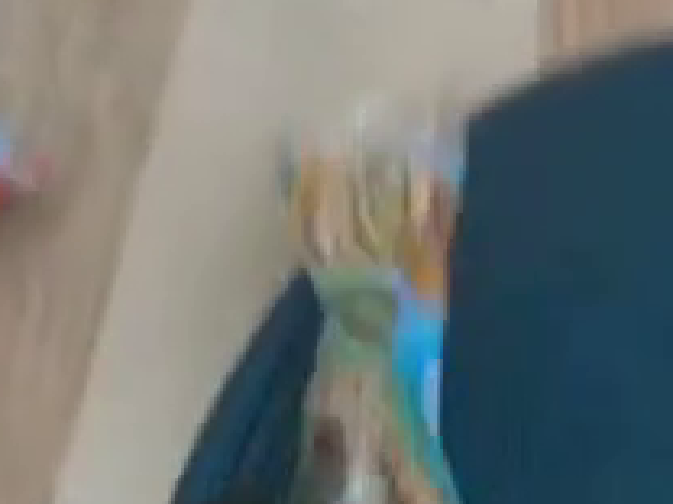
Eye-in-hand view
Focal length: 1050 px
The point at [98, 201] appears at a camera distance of 22.9 cm.
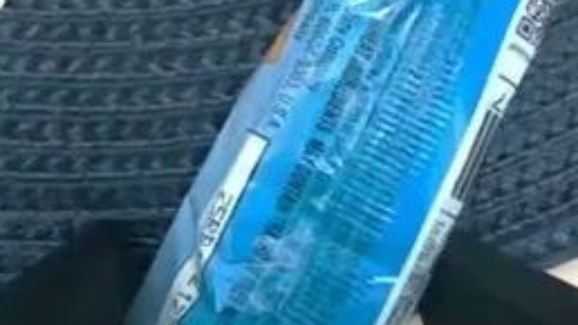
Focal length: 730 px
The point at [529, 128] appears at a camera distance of 10.9 cm.
